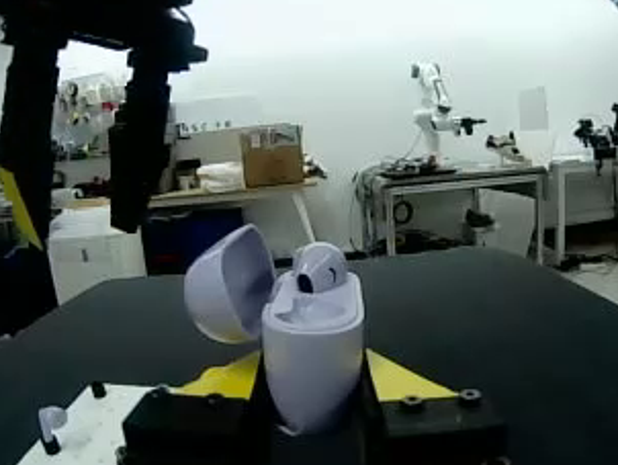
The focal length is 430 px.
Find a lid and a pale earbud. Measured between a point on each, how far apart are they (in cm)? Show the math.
Lid: at (230, 279), depth ~ 10.4 cm
Pale earbud: at (320, 269), depth ~ 11.2 cm
Gap across the image ~ 2.2 cm
Depth gap = 11.2 - 10.4 = 0.8 cm
Distance = sqrt(gap across the image**2 + depth gap**2) = sqrt(2.2**2 + 0.8**2) = 2.3 cm
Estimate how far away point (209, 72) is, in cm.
306.2
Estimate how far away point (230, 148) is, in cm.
293.2
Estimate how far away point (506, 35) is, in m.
3.058
